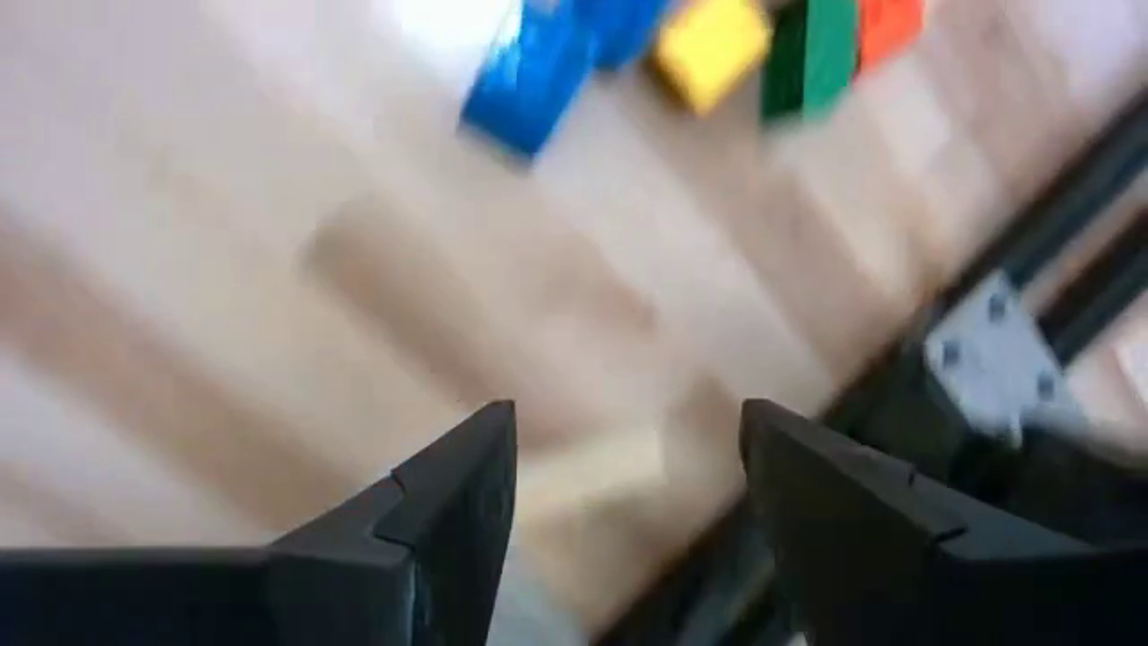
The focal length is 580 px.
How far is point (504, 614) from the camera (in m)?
0.272
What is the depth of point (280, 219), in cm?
21.1
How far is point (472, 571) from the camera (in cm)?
7.9
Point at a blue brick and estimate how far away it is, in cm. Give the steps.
Location: (535, 70)
Edges: (491, 50), (571, 98)
Apparent size = √((571 − 491)² + (98 − 50)²) = 93 px
True size ≈ 3.1 cm
Depth = focal length × true size ÷ apparent size = 580 × 3.1 ÷ 93 = 19.3 cm
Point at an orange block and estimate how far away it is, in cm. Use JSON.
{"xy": [883, 36], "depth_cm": 23.0}
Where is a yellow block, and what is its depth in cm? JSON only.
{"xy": [714, 38], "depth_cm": 21.0}
